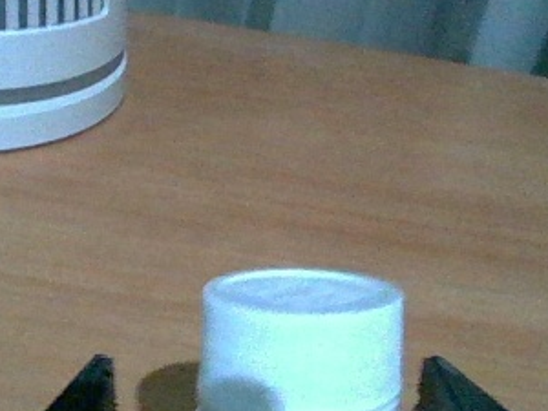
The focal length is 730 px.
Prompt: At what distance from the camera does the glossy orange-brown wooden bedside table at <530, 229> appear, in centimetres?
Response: 24.8 cm

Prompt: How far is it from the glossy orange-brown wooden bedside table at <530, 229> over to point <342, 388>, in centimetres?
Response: 18.3 cm

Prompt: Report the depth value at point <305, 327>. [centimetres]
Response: 8.2 cm

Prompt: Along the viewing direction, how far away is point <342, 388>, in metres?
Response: 0.082 m

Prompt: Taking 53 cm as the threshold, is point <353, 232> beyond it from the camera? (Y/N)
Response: N

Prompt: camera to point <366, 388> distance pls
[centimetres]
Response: 8.3 cm

